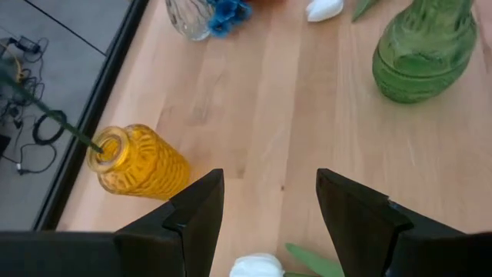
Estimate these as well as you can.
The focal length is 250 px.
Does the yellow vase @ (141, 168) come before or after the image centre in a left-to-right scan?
Before
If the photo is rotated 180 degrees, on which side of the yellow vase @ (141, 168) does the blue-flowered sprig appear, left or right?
Left
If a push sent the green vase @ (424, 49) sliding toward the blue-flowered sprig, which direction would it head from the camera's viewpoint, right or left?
Left
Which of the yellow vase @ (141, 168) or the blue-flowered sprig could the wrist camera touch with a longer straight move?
The blue-flowered sprig
